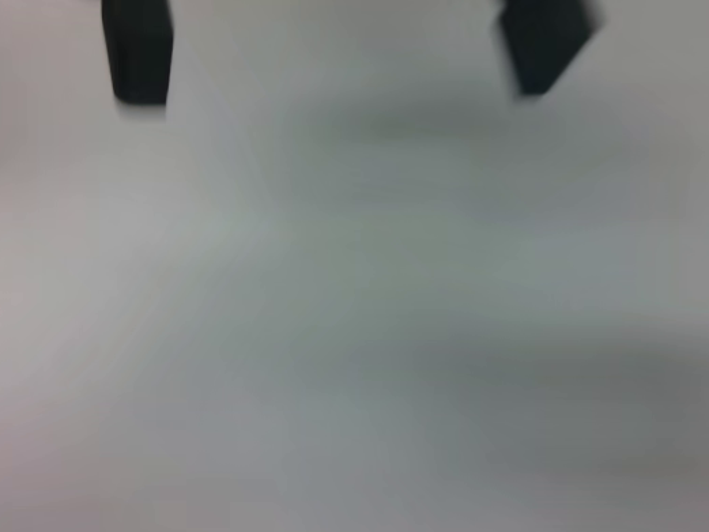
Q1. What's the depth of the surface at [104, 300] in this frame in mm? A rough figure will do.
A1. 308

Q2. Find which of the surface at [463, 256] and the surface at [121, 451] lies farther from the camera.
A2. surface at [463, 256]

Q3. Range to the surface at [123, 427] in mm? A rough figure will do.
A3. 275

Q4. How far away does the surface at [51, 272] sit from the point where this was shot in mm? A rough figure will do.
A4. 317

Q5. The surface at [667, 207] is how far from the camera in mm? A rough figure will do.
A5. 331

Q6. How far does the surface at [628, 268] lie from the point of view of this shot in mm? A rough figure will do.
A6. 312

